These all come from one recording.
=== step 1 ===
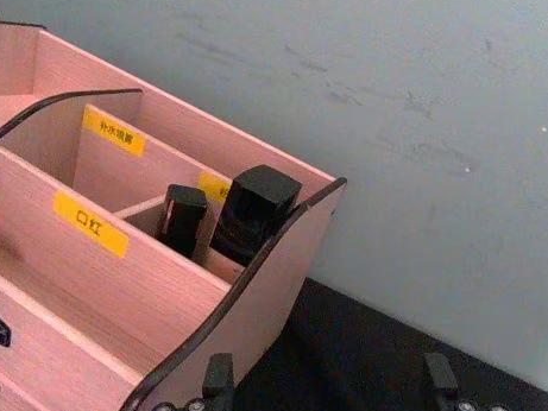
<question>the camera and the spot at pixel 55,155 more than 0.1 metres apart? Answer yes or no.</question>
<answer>yes</answer>
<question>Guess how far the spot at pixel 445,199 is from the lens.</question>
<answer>0.387 metres</answer>
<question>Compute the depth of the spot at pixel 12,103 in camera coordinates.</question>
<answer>0.376 metres</answer>
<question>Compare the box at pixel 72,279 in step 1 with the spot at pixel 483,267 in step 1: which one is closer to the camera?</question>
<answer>the box at pixel 72,279 in step 1</answer>
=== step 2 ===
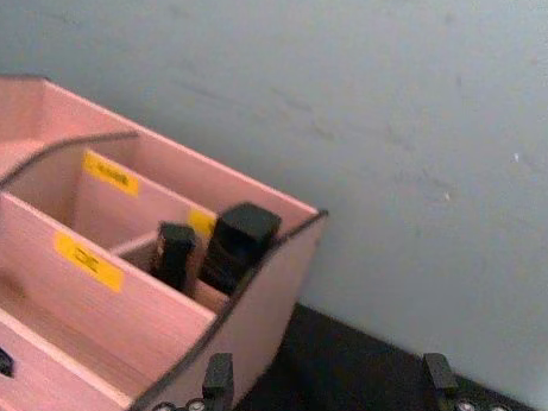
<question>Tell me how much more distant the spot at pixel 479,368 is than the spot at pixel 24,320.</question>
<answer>0.142 metres</answer>
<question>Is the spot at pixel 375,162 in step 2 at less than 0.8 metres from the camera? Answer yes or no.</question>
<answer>yes</answer>
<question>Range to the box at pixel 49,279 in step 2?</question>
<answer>0.286 metres</answer>
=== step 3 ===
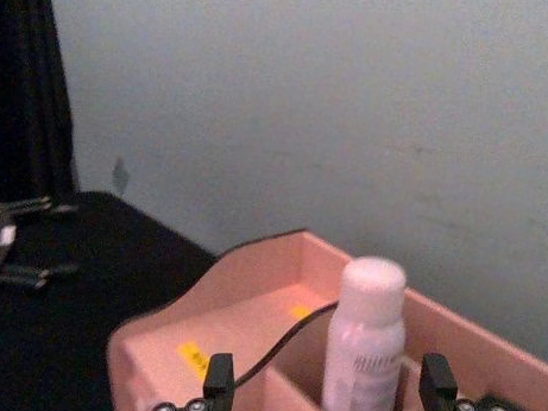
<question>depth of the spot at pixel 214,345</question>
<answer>0.360 metres</answer>
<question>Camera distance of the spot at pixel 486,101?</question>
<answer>0.355 metres</answer>
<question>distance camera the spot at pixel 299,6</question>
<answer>0.480 metres</answer>
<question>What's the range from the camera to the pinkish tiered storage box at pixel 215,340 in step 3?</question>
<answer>0.367 metres</answer>
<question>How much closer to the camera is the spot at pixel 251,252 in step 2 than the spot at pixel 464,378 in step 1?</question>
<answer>0.135 metres</answer>
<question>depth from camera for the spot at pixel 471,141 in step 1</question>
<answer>0.365 metres</answer>
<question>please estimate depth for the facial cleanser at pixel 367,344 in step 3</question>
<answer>0.247 metres</answer>
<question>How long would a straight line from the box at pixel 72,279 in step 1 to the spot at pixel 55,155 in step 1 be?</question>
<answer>0.088 metres</answer>
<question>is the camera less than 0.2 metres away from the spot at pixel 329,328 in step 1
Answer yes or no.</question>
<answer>no</answer>
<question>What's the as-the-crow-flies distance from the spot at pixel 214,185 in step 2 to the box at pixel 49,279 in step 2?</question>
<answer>0.127 metres</answer>
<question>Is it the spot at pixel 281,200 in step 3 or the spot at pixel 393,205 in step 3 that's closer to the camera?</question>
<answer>the spot at pixel 393,205 in step 3</answer>
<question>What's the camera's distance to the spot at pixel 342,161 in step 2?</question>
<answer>0.416 metres</answer>
